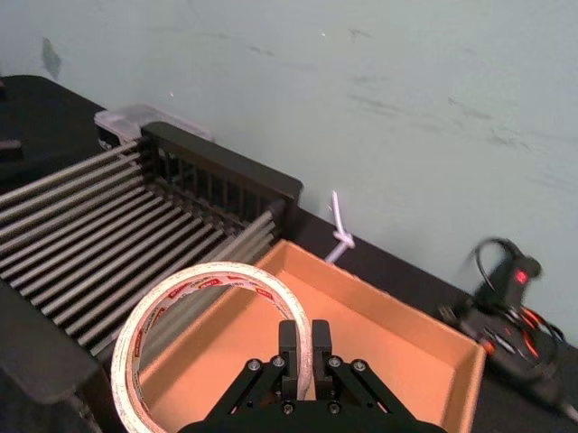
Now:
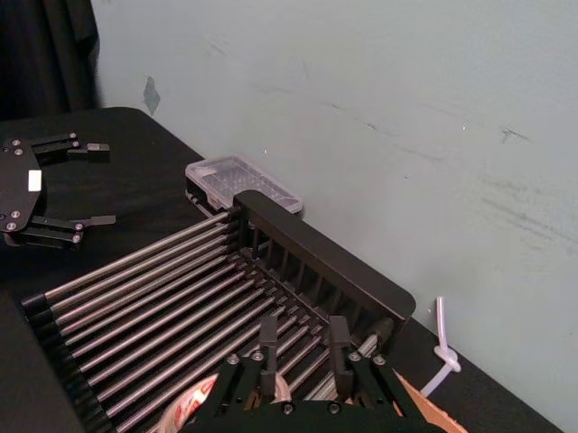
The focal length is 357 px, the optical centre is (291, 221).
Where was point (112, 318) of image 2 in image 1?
[37, 245]
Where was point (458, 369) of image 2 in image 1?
[353, 246]
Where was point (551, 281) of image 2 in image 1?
[405, 153]
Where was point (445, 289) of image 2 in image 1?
[336, 183]
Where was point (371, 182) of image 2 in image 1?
[264, 102]
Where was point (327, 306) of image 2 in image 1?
[236, 207]
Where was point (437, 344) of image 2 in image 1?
[335, 229]
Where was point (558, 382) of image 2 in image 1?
[424, 236]
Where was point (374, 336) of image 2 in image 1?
[269, 212]
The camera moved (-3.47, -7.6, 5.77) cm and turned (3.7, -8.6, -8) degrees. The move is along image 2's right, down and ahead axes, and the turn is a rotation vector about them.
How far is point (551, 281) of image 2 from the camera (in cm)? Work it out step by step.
Match in image 1: (405, 153)
Lens distortion: small
With the camera's turn undone = (405, 153) rotated by (-3.7, 8.6, 8) degrees = (473, 194)
Disparity in y = 194 - 281 = -87 px
Pixels from centre = 194 - 221 = -27 px
Depth = (focal length * move down - pixels from centre * move ahead) / disparity = (357 * (-7.6) - (-27) * 5.77) / (-87) = (-2713.2 - (-155.79)) / (-87) = -2557.41 / (-87) = 29.4 cm
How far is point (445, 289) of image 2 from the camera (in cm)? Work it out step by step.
Match in image 1: (336, 183)
Lens distortion: small
With the camera's turn undone = (336, 183) rotated by (-3.7, 8.6, 8) degrees = (395, 216)
Disparity in y = 216 - 289 = -73 px
Pixels from centre = 216 - 221 = -5 px
Depth = (focal length * move down - pixels from centre * move ahead) / disparity = (357 * (-7.6) - (-5) * 5.77) / (-73) = (-2713.2 - (-28.85)) / (-73) = -2684.35 / (-73) = 36.8 cm
